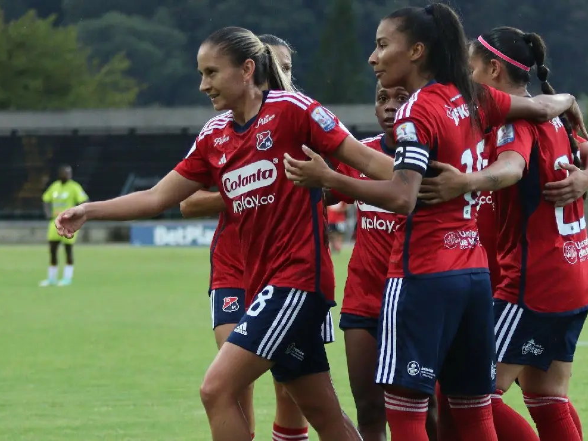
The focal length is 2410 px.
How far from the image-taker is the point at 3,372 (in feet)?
64.8

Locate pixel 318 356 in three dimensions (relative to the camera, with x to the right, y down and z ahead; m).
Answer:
(0.11, 0.59, 10.41)

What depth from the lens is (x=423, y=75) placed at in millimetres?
9363

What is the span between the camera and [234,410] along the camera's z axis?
9917 millimetres

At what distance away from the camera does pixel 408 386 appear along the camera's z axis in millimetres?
8973

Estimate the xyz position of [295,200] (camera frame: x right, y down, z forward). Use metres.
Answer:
(0.01, -0.08, 10.16)

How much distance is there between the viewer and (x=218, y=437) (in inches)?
390

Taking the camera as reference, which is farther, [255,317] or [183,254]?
[183,254]

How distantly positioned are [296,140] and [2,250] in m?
64.6

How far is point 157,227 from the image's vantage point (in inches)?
3142

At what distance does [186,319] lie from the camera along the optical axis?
94.8 ft

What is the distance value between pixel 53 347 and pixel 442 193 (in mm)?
14703

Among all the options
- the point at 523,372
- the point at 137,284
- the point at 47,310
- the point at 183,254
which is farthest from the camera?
the point at 183,254

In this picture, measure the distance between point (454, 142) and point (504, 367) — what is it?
1673mm

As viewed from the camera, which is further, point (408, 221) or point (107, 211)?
point (107, 211)

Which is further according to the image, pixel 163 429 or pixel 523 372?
pixel 163 429

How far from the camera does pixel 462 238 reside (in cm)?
918

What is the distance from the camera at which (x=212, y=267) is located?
12.5 m

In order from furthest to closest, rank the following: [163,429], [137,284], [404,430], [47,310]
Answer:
1. [137,284]
2. [47,310]
3. [163,429]
4. [404,430]

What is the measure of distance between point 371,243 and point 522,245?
1.21 m

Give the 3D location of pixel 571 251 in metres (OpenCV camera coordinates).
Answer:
(1.20, 0.14, 10.46)

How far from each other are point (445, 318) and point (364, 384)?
196cm

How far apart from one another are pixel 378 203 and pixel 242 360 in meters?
1.51
